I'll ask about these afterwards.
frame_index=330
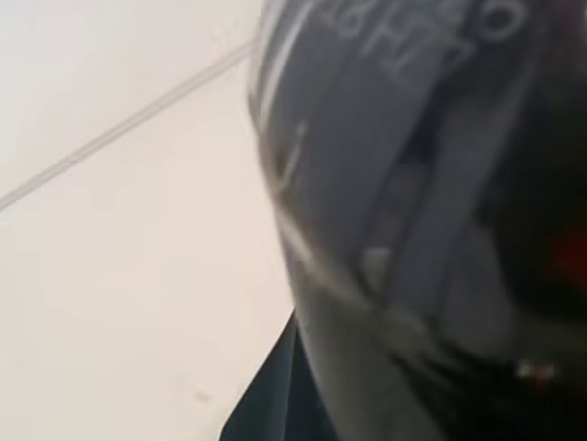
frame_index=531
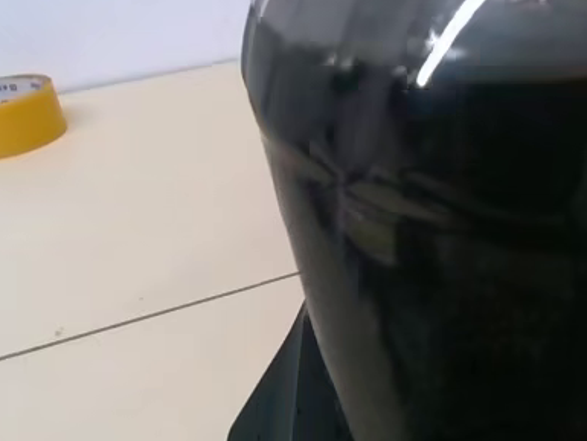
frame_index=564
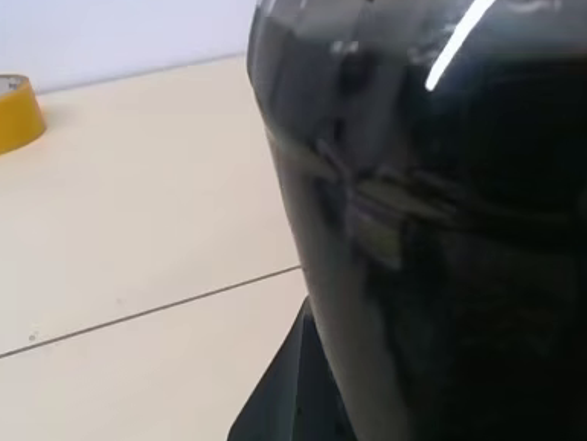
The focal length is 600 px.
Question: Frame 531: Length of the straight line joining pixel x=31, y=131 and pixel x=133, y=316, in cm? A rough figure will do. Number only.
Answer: 27

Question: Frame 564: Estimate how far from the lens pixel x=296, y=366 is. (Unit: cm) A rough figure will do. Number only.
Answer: 7

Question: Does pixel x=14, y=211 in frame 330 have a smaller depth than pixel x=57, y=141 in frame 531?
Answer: yes

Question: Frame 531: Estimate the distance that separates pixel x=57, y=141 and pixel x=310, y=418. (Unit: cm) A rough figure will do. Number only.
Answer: 49

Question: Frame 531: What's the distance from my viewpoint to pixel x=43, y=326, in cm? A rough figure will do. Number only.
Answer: 29

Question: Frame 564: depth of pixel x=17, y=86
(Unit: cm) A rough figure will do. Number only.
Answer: 51

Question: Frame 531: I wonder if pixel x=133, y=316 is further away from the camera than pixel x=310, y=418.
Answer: yes

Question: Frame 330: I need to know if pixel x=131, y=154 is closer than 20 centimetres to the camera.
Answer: no

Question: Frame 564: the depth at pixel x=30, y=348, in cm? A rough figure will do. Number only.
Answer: 27

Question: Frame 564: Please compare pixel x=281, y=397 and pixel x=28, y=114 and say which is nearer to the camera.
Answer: pixel x=281, y=397

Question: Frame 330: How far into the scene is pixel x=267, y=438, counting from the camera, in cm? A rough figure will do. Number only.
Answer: 7

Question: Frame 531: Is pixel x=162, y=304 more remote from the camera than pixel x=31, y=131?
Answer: no

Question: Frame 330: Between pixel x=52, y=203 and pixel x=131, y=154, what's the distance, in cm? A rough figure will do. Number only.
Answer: 4

